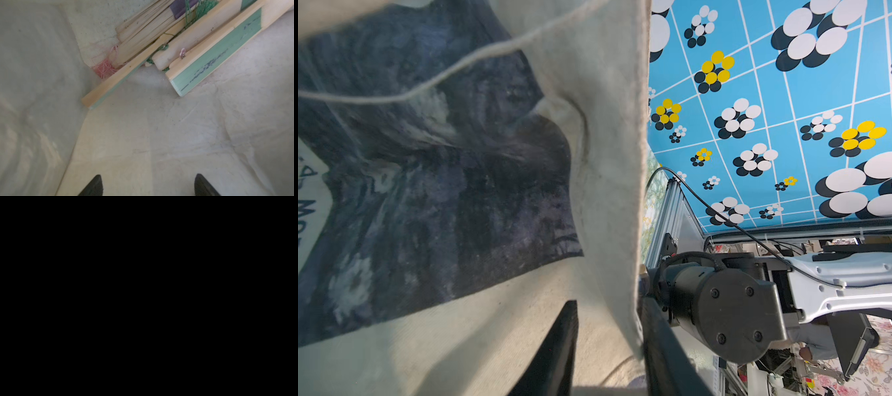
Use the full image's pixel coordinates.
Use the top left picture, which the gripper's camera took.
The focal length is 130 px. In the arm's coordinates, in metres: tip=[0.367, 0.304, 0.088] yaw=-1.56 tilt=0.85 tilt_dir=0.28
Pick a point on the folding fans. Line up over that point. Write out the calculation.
Folding fans: pixel (183, 42)
Going straight down, the gripper lands at: (160, 173)
Offset right in the picture ≈ 0.039 m
Offset up in the picture ≈ 0.134 m
Picture right, in the arm's axes = (cos(yaw), sin(yaw)) = (cos(-1.56), sin(-1.56)) = (0.011, -1.000)
Picture up, in the arm's axes = (-sin(yaw), cos(yaw)) = (1.000, 0.011)
Move = offset right × picture right + offset up × picture up = 0.039 × (0.011, -1.000) + 0.134 × (1.000, 0.011) = (0.134, -0.038) m
New position = tip + move = (0.367, 0.304) + (0.134, -0.038) = (0.501, 0.266) m
Distance to move = √(0.134² + (-0.038)²) = 0.139 m
Lined up already (within 0.02 m)? 0.139 ≥ 0.02, so no
